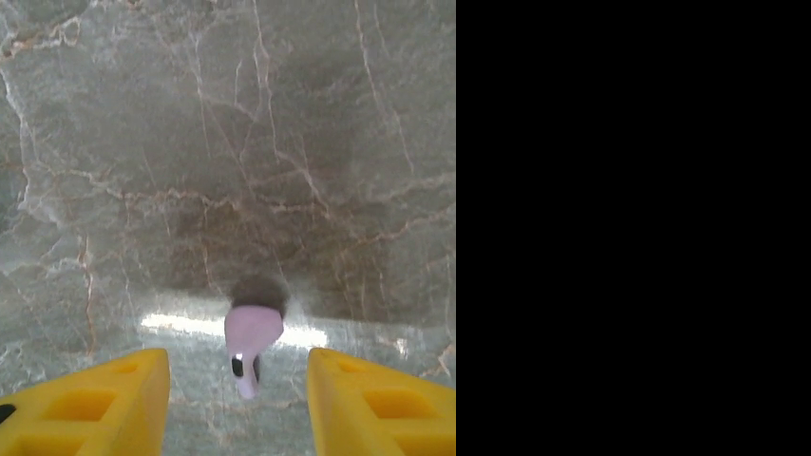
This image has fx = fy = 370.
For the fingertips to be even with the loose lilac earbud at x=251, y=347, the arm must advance 0.6 cm.
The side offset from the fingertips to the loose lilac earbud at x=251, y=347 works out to 0.4 cm to the right.
